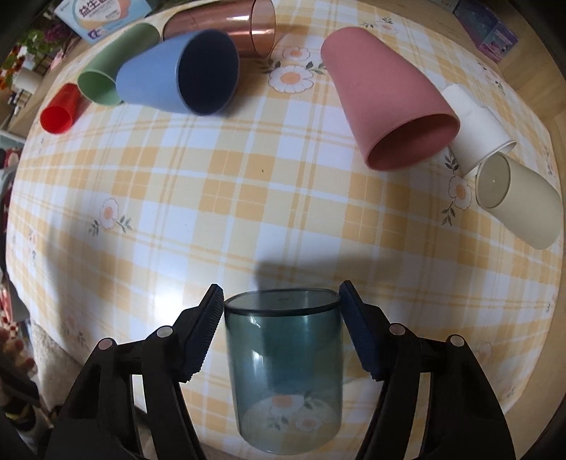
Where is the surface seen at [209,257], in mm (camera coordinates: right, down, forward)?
(-50, 16, 152)

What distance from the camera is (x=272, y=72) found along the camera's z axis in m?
0.157

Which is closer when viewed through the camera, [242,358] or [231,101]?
[242,358]

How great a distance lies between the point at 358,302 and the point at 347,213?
2.86 inches

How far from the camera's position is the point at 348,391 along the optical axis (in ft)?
0.451

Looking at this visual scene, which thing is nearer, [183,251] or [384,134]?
[384,134]

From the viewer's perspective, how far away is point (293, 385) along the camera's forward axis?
3.15 inches

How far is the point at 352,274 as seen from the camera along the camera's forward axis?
0.144m

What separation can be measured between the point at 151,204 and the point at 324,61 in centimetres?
18.5

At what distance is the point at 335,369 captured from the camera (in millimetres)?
89

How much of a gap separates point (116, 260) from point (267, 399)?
172 mm

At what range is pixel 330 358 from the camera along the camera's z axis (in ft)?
0.291

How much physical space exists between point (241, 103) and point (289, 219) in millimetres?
107

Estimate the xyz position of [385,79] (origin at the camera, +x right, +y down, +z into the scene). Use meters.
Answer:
(0.058, -0.085, 0.087)

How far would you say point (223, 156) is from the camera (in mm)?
155

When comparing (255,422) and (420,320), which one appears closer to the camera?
(255,422)

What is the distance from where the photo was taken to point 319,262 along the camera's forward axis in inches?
5.74

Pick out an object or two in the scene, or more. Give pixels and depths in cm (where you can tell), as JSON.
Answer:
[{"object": "table", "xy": [283, 198], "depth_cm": 15.0}, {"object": "teal see-through cup", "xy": [284, 368]}]
